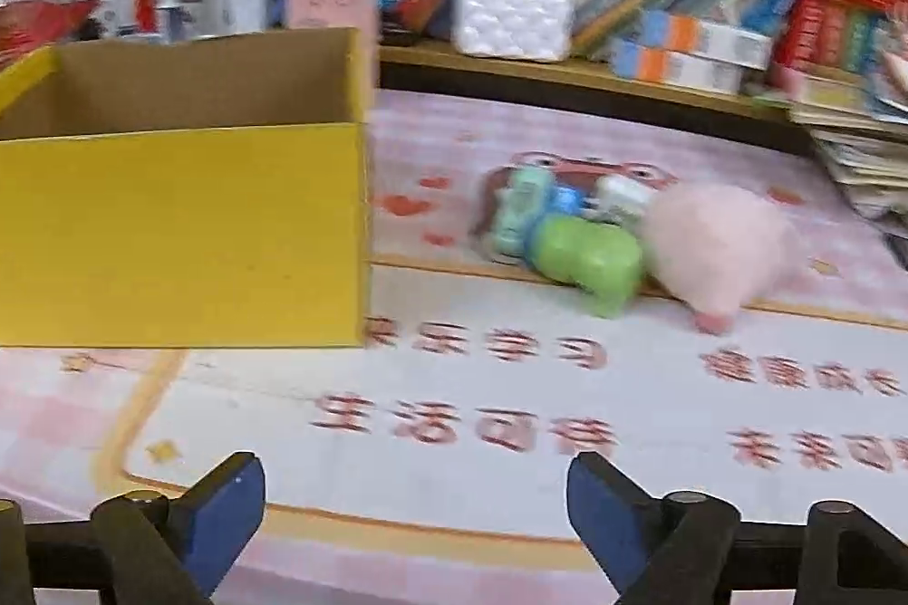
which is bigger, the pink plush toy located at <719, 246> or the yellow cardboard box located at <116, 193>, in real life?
the yellow cardboard box
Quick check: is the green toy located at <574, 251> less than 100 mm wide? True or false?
true
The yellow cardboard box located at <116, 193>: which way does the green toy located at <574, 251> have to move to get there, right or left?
left
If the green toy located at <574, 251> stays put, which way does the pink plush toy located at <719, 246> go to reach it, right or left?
left
